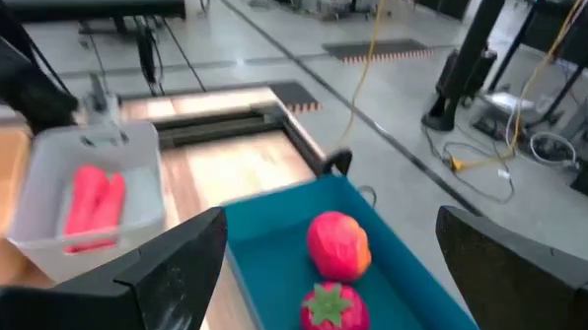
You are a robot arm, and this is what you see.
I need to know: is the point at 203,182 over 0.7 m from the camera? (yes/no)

No.

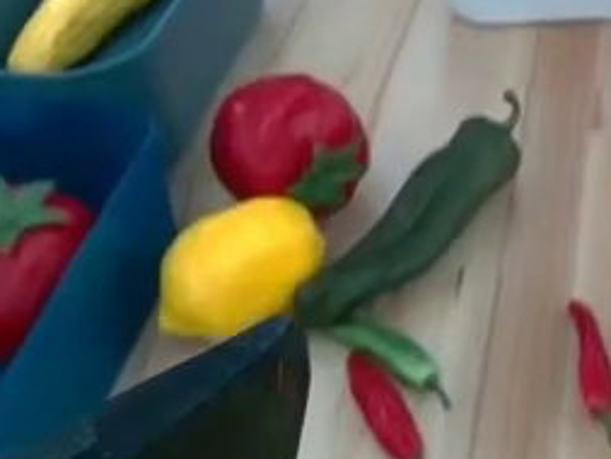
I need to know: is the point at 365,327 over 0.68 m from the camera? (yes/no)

No.

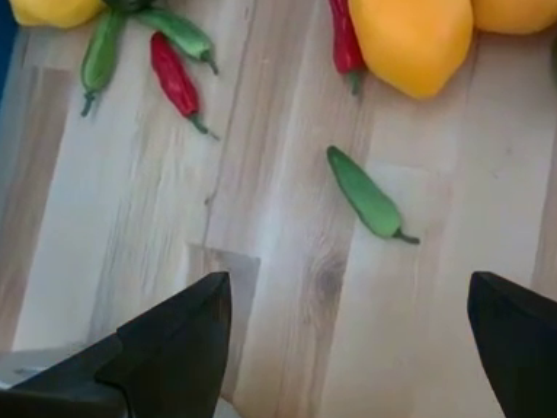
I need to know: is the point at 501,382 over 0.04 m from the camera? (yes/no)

Yes.

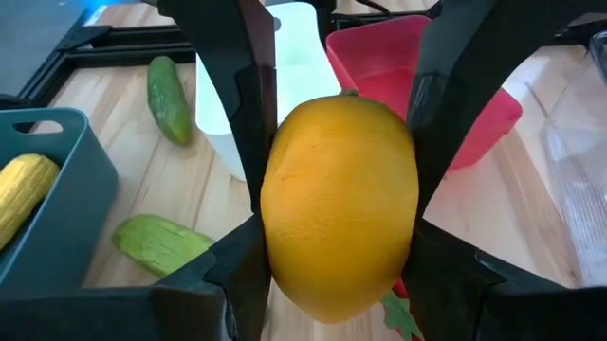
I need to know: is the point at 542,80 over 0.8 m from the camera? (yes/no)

No.

